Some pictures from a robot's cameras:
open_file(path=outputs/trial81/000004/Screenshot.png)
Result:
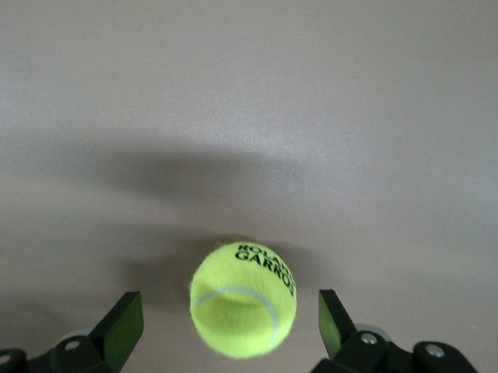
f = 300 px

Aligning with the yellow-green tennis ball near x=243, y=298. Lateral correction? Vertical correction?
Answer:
Right by 0.7 cm / down by 0.2 cm
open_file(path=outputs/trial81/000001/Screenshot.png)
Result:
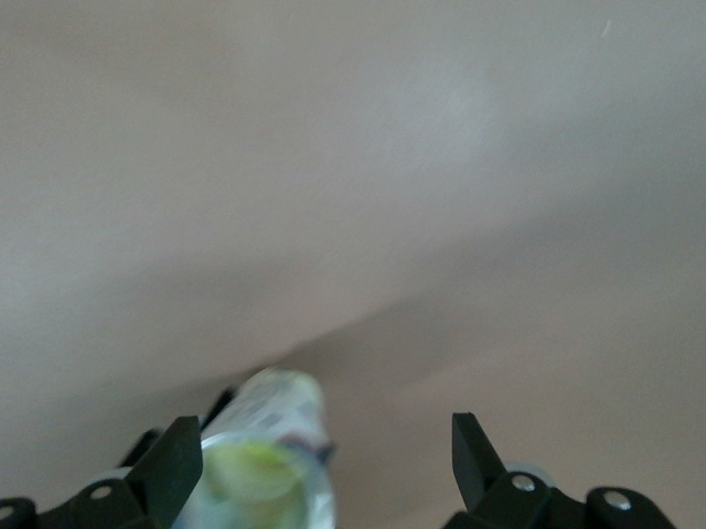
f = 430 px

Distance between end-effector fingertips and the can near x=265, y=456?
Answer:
9.8 cm
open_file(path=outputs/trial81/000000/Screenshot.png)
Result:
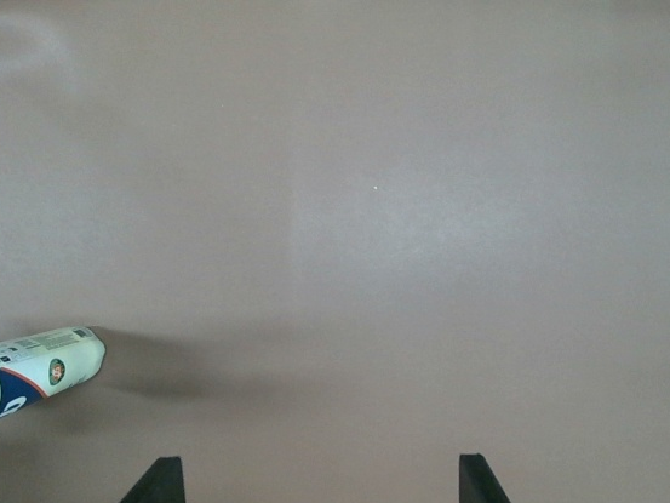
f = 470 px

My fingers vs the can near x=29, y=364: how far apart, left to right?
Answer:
Left by 31.1 cm
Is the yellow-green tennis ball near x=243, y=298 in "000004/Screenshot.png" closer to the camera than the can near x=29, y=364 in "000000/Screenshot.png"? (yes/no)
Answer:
Yes
